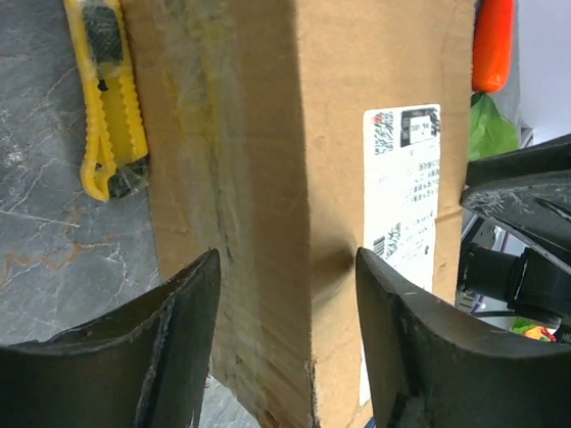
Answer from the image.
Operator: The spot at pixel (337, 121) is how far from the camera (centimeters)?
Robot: 13.2cm
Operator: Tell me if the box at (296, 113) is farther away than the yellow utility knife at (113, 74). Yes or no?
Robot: no
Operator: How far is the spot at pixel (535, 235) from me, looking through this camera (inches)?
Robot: 8.5in
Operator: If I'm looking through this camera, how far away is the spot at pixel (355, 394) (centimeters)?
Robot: 17.3cm
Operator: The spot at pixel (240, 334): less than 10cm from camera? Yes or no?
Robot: no
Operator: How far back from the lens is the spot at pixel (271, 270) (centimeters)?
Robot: 14.8cm
